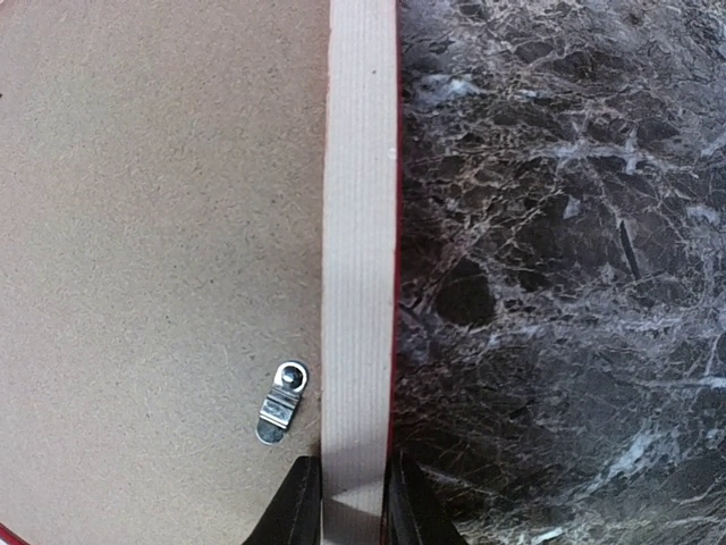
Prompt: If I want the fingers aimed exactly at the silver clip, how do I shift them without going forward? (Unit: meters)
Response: left by 0.021 m, then up by 0.010 m

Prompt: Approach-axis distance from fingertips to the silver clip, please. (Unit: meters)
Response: 0.015 m

